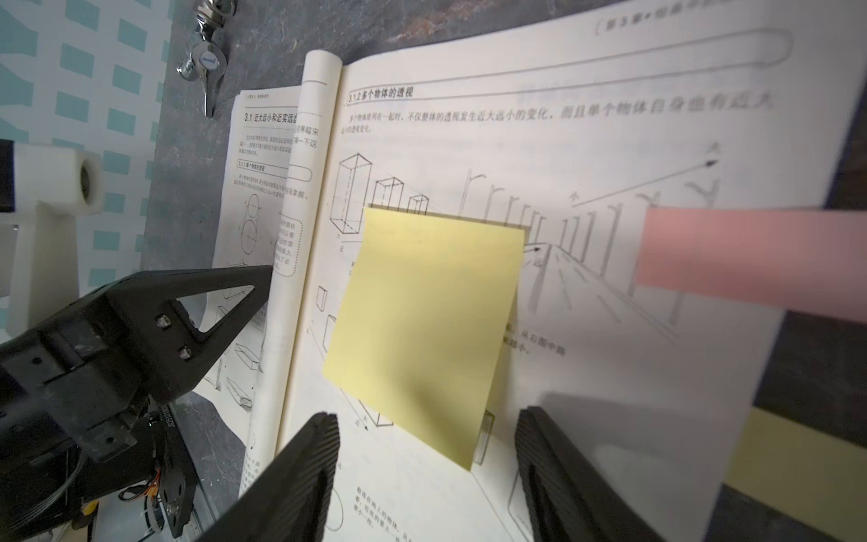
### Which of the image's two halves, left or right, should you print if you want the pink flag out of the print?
Left.

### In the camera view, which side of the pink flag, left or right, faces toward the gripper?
Left.

